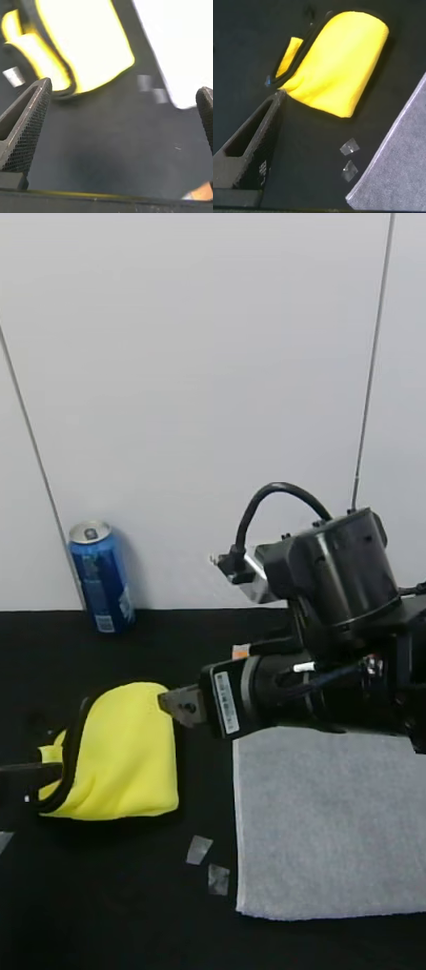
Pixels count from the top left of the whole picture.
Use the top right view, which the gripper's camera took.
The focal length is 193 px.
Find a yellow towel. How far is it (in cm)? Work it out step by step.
Location: (336, 65)
Edge pixels: (313, 107), (360, 12)
Size in the image = √((360 − 313)² + (107 − 12)²) = 106 px
Real size ≈ 15.7 cm
Distance = focal length × real size ÷ size in the image = 193 × 15.7 ÷ 106 = 28.6 cm
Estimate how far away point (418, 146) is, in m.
0.27
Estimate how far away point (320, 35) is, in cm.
29.9
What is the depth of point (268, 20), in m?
0.40
